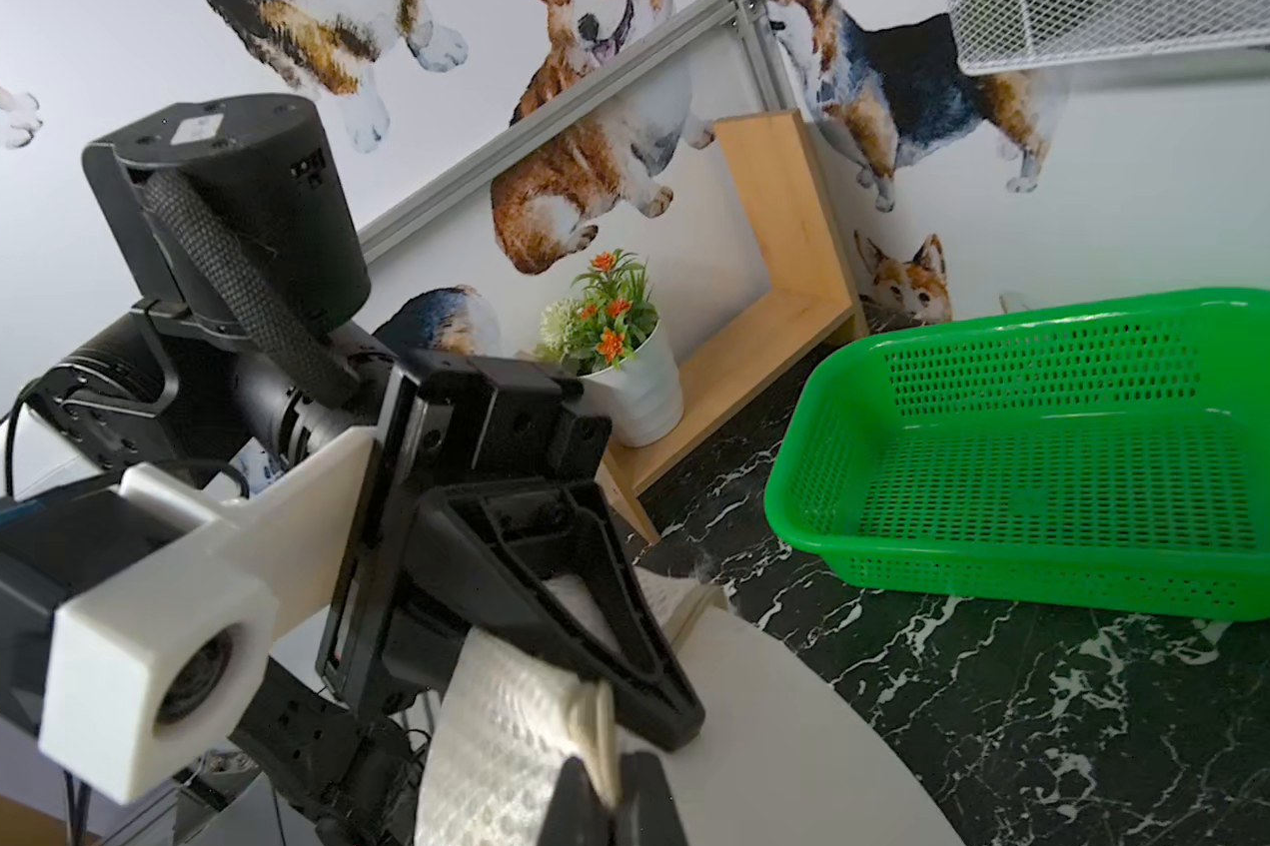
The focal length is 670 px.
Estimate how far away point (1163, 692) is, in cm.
44.1
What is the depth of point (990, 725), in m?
0.476
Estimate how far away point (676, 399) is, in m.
0.788
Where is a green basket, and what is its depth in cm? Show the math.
Pixel: (1130, 452)
Edges: (1074, 604), (1086, 305)
Size in the image = sqrt((1086 - 1074)**2 + (604 - 305)**2) = 299 px
True size ~ 25.2 cm
Distance = focal length * true size / size in the image = 670 * 25.2 / 299 = 56.5 cm
